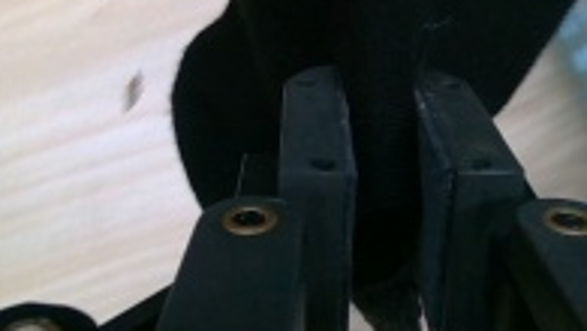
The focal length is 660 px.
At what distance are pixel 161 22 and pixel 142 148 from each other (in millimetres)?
57

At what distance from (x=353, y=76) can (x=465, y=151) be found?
27mm

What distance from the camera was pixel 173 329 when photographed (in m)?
0.061

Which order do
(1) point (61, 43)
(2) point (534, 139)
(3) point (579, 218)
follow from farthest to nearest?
(1) point (61, 43) > (2) point (534, 139) > (3) point (579, 218)

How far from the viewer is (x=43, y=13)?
29.2cm

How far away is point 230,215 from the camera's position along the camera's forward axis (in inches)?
3.08

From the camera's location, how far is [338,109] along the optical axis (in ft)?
0.323

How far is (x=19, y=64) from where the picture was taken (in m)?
0.287

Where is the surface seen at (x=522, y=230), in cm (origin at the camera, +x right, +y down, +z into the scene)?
(2.6, 0.7, 7.4)

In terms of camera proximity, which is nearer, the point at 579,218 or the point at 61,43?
the point at 579,218

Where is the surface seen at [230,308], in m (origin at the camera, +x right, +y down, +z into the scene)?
(-0.006, 0.014, 0.064)

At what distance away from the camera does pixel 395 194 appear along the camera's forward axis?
0.097 metres

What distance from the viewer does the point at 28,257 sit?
0.269 metres

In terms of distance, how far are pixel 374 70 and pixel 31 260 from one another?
20.8 centimetres

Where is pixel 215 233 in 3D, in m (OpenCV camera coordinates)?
(-0.009, 0.008, 0.075)

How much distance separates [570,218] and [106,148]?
0.228 metres

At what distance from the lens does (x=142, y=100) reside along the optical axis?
11.00 inches

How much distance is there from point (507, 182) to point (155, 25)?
9.12 inches

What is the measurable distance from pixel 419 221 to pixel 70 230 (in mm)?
205

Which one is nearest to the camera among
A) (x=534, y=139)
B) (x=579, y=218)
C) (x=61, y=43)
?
(x=579, y=218)

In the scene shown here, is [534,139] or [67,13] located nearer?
[534,139]

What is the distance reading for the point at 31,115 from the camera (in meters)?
0.282
